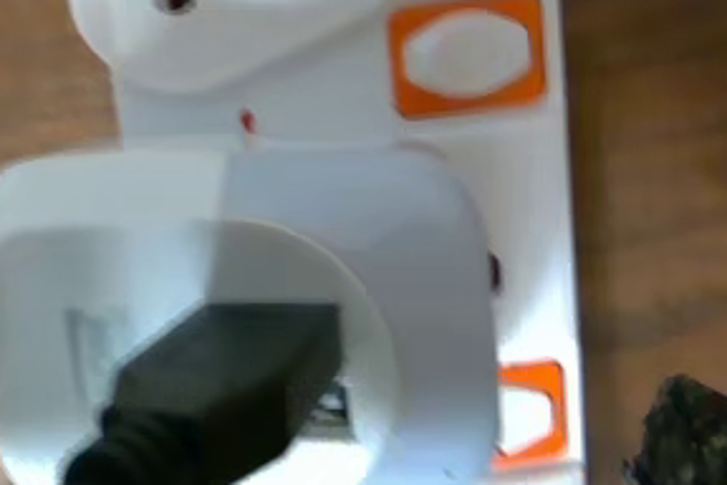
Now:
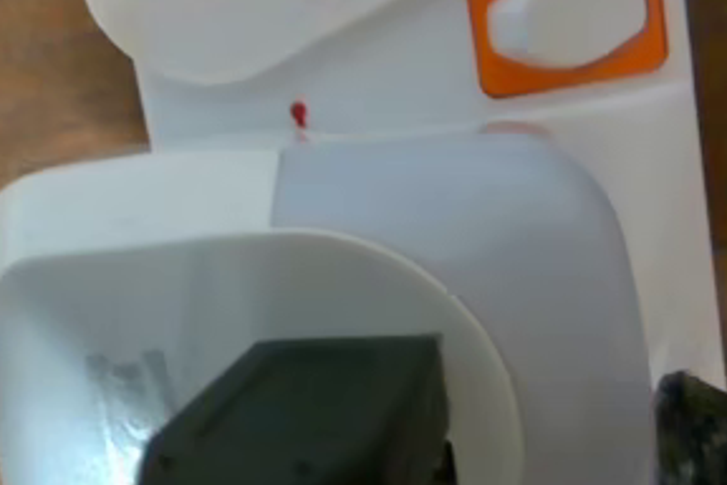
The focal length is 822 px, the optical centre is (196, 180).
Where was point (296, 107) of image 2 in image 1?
[245, 115]
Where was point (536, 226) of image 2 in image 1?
[419, 223]
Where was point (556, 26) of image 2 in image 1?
[457, 63]
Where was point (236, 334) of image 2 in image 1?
[186, 297]
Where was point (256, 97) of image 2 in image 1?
[212, 105]
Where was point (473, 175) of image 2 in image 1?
[375, 182]
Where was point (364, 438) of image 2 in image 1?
[274, 367]
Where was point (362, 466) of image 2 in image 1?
[270, 385]
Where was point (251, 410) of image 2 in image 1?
[195, 349]
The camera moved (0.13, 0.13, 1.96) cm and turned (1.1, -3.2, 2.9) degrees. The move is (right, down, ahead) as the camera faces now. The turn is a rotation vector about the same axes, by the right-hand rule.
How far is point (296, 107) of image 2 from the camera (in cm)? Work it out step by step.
Same point in image 1: (245, 115)
Lens distortion: small
Corrected for the turn = (245, 115) rotated by (-1.1, 3.2, -2.9) degrees = (288, 127)
Shift in y = 127 - 107 = 20 px
Pixels from centre = 127 - 180 = -53 px
Depth = (focal length · move down - pixels from centre · move ahead) / shift = (822 · 0.13 - (-53) · 1.96) / 20 = (106.86 - (-103.88)) / 20 = 210.74 / 20 = 10.5 cm
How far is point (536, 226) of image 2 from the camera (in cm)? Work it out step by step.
Same point in image 1: (419, 223)
Lens distortion: small
Corrected for the turn = (419, 223) rotated by (-1.1, 3.2, -2.9) degrees = (472, 227)
Shift in x = 472 - 536 = -64 px
Pixels from centre = 472 - 196 = 276 px
Depth = (focal length · move right - pixels from centre · move ahead) / shift = (822 · 0.13 - 276 · 1.96) / (-64) = (106.86 - 540.96) / (-64) = -434.1 / (-64) = 6.8 cm
